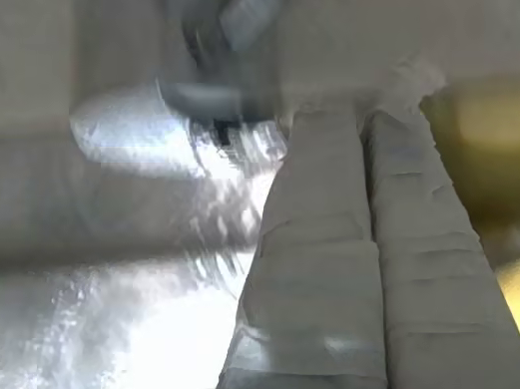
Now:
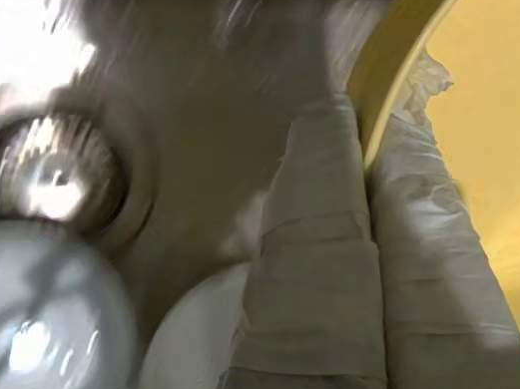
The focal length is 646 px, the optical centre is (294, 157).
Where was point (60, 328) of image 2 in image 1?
out of view
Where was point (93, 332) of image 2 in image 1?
out of view
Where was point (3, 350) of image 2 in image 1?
out of view
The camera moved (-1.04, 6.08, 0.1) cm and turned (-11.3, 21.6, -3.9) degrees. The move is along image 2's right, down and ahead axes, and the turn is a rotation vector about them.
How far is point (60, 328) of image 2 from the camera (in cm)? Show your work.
Same point in image 1: out of view, so can't triangulate
Depth ≈ 36.3 cm
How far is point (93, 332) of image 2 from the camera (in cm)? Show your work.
Same point in image 1: out of view, so can't triangulate
Depth ≈ 37.0 cm
